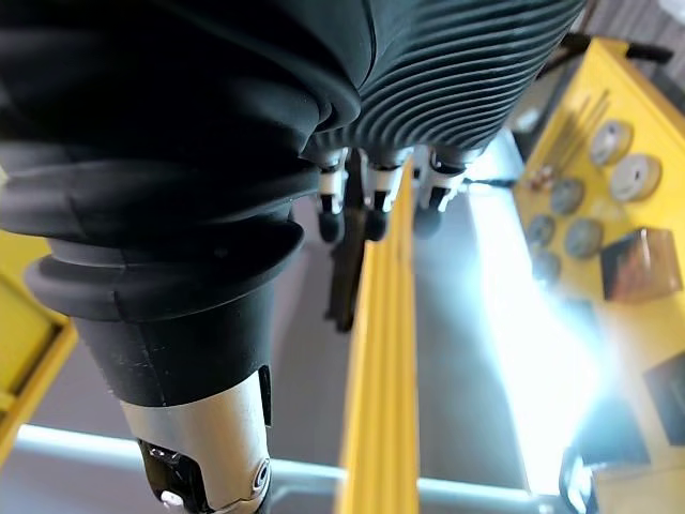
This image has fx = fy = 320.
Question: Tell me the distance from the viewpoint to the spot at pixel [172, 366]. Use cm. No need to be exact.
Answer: approx. 7 centimetres

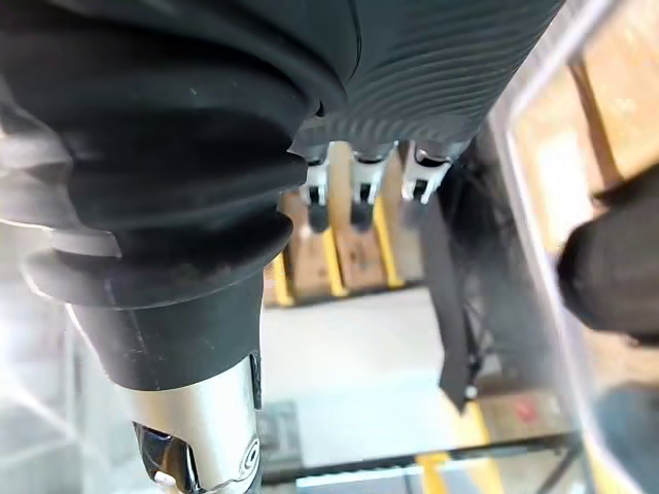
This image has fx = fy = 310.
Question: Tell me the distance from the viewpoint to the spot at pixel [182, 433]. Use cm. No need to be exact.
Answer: approx. 9 centimetres

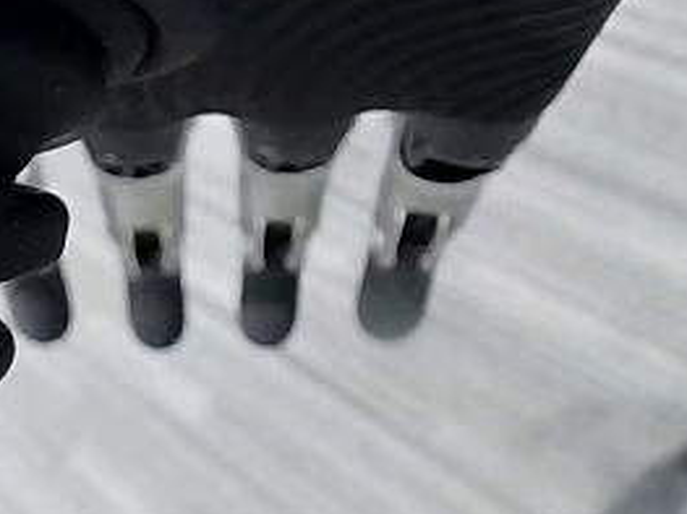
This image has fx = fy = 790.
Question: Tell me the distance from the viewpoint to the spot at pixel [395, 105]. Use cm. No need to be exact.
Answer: approx. 10 centimetres

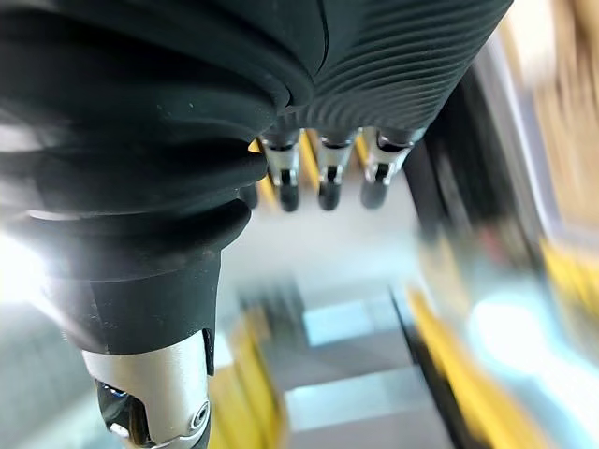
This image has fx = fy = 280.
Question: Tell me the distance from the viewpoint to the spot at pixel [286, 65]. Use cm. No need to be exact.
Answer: approx. 6 centimetres

